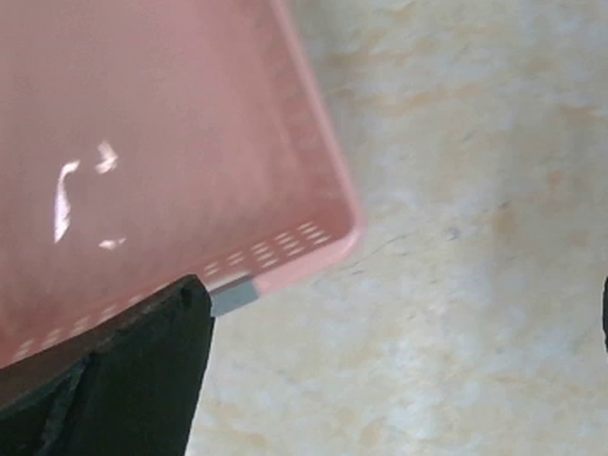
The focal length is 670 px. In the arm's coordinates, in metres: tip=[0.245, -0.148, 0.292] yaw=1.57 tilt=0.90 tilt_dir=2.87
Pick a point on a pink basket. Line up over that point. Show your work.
Pink basket: pixel (89, 124)
Where the gripper would land: (274, 233)
Error right in the image: about -0.102 m
Error up in the image: about 0.064 m
Image right, in the arm's axes = (cos(yaw), sin(yaw)) = (cos(1.57), sin(1.57)) = (0.001, 1.000)
Image up, in the arm's axes = (-sin(yaw), cos(yaw)) = (-1.000, 0.001)
Move = error right * image right + error up * image up = -0.102 * (0.001, 1.000) + 0.064 * (-1.000, 0.001) = (-0.064, -0.102) m
Goal = tip + move = (0.245, -0.148) + (-0.064, -0.102) = (0.181, -0.250) m
Length of the move = sqrt((-0.064)^2 + (-0.102)^2) = 0.120 m
Lined up before moving (within 0.02 m)? 0.120 >= 0.02, so no
